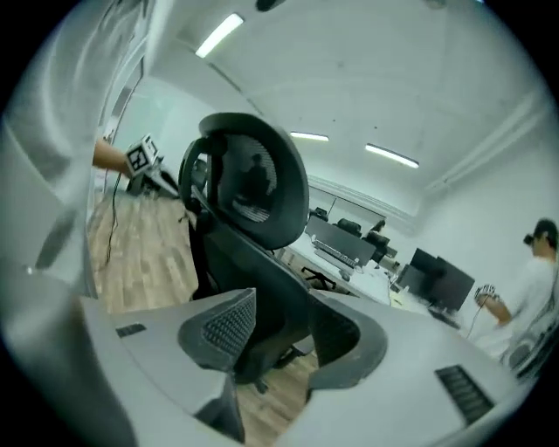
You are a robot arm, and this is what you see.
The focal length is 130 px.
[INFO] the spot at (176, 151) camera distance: 2.48m.
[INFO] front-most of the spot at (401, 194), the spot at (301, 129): The spot at (401, 194).
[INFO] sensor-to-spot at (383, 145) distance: 2.62m.
